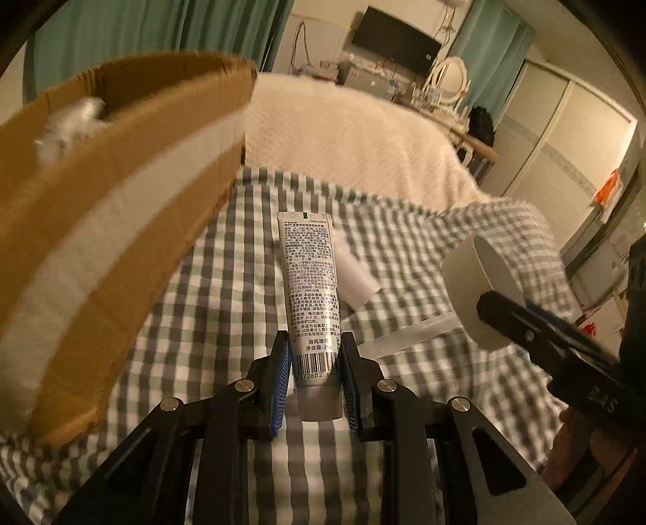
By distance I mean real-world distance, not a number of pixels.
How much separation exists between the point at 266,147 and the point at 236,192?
0.276 ft

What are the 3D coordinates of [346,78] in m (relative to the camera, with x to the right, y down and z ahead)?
(0.231, -1.369, 1.316)

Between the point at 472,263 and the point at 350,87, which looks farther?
the point at 350,87

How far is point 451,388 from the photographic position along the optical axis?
0.509 feet

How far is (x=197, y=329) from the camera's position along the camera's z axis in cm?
16.2

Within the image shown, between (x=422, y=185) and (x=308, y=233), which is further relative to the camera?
(x=422, y=185)

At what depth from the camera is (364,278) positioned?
0.192 meters

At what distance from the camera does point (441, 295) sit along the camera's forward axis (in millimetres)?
242

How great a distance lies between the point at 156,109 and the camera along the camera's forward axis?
0.071 metres

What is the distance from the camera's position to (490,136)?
1.686 metres

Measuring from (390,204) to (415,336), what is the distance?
0.596ft

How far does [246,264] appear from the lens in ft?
0.669

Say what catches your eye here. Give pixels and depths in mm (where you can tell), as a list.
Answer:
- box (120, 226)
- pale strip (412, 334): 199 mm
- printed tube (311, 291): 113 mm

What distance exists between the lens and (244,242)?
21.4 centimetres

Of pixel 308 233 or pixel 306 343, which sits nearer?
pixel 306 343

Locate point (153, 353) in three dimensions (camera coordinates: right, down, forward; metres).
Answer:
(-0.111, 0.054, 0.141)

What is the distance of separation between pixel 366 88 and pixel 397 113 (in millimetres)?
1361

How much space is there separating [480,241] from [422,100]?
6.989 feet
